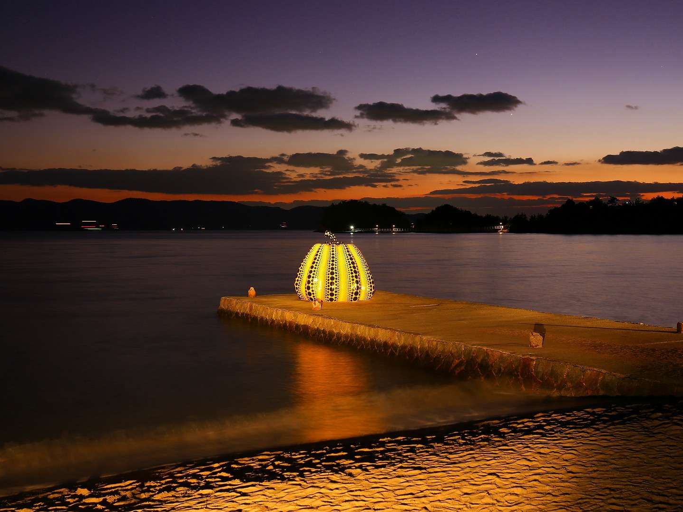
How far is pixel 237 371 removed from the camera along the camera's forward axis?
1312 cm

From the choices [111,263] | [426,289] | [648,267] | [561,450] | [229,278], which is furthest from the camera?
[111,263]

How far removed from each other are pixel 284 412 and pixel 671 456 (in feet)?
18.4

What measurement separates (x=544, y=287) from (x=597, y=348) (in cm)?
2272

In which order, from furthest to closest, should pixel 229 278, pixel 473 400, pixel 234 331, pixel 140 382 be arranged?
pixel 229 278 → pixel 234 331 → pixel 140 382 → pixel 473 400

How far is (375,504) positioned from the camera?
221 inches

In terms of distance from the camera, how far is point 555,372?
911 cm

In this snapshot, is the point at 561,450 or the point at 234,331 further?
the point at 234,331

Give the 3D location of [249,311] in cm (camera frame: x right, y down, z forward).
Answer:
(-231, 140, 1779)

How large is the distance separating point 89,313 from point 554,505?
2031 centimetres

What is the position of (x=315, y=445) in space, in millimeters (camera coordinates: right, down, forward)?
(-303, 2251, 8273)

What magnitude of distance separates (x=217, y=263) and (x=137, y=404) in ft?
141

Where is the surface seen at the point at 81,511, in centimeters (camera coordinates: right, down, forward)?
(-228, 226, 628)

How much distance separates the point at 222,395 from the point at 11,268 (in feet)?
141

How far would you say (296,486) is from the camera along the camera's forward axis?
6303 millimetres

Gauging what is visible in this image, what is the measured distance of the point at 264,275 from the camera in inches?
1596

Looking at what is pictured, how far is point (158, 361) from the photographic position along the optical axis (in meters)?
14.5

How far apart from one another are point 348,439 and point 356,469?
5.56 feet

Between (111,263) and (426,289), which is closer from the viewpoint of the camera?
(426,289)

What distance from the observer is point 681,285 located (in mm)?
32050

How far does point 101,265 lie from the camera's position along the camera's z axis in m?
51.0

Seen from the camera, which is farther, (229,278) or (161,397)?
(229,278)

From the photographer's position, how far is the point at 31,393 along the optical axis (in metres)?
11.9
